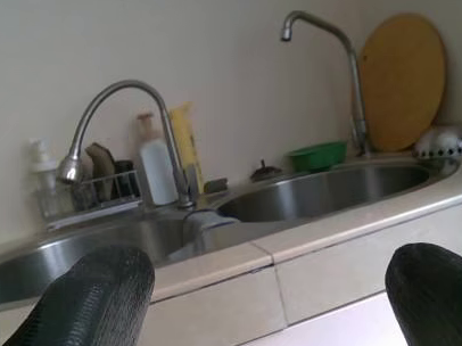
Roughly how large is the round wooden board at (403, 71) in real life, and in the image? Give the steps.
True span ≈ 27.1 cm
Endpoints: (403, 14), (403, 149)
Apparent span = 149 − 14 = 135 px
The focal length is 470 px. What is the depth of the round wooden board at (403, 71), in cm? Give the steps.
Distance from the camera = focal length × true span / apparent span = 470 × 27.1 / 135 = 94.3 cm
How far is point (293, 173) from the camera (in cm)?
101.0
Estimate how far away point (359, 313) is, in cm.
51.4
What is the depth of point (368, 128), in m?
1.036
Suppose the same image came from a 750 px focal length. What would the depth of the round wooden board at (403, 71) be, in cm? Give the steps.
Distance from the camera = focal length × true span / apparent span = 750 × 27.1 / 135 = 150.6 cm
